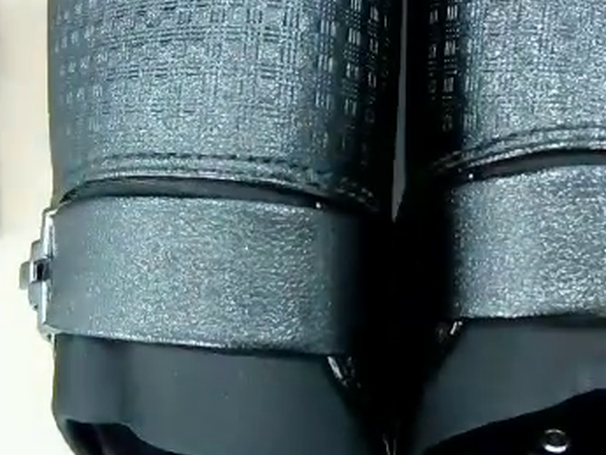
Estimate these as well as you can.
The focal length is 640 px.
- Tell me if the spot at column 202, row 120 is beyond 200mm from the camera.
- Nope.
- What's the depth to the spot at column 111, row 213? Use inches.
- 3.7in.
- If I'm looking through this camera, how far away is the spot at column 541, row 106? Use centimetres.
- 8.7cm.
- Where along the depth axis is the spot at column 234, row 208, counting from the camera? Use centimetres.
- 9.1cm.
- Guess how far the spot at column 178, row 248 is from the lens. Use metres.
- 0.091m.
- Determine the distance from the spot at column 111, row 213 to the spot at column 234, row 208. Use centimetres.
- 2.0cm.
